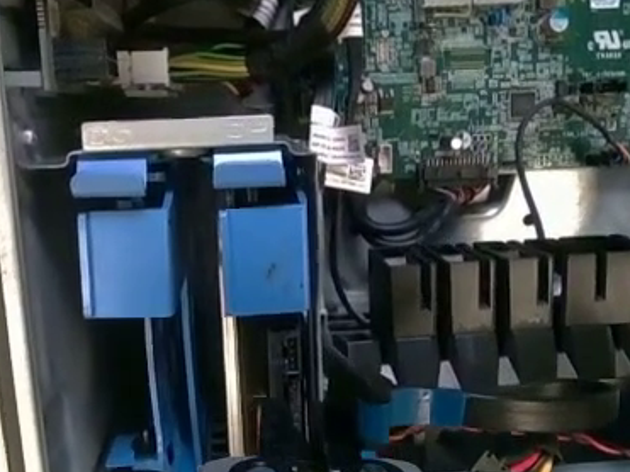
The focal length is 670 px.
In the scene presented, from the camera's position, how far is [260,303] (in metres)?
0.16

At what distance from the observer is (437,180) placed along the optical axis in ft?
0.99

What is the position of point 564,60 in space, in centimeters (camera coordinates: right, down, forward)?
(10.9, -7.7, 30.2)

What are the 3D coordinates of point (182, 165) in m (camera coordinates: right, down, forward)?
(-0.034, -0.018, 0.168)

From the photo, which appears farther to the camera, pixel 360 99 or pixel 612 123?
pixel 612 123

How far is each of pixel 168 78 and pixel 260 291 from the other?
0.08m

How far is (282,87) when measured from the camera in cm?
24.1

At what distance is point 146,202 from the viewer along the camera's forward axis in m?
0.16

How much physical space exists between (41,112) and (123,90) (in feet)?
0.19

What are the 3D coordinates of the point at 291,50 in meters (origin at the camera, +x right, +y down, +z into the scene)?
(-0.008, -0.061, 0.219)

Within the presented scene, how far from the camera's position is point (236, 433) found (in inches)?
6.90

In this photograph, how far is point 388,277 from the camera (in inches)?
9.23

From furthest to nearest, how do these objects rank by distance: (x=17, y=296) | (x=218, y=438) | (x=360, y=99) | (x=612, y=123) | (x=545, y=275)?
(x=612, y=123) → (x=360, y=99) → (x=545, y=275) → (x=218, y=438) → (x=17, y=296)

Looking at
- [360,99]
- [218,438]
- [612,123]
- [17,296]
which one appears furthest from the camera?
[612,123]

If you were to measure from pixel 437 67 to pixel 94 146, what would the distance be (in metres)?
0.18

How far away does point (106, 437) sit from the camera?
0.21 meters

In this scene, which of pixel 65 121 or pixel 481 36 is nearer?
pixel 65 121

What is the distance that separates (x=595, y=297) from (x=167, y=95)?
0.16 metres

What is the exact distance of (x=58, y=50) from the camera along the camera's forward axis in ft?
0.53

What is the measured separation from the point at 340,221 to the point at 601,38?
0.459ft

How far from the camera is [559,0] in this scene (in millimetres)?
296

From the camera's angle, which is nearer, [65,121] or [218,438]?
[65,121]

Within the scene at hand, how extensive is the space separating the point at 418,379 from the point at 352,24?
126mm
